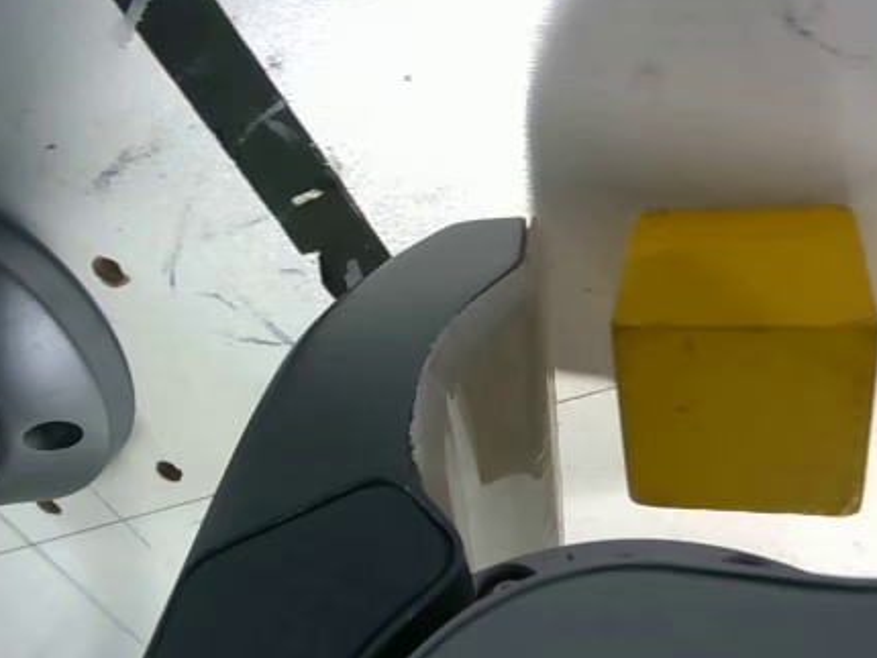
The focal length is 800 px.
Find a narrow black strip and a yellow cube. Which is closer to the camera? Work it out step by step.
Narrow black strip: at (198, 37), depth ~ 15.5 cm
Yellow cube: at (747, 357), depth ~ 12.3 cm
Comparison: 12.3 < 15.5
Closer: yellow cube
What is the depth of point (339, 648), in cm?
6.1
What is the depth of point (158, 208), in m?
0.181
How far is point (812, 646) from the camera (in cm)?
5.5
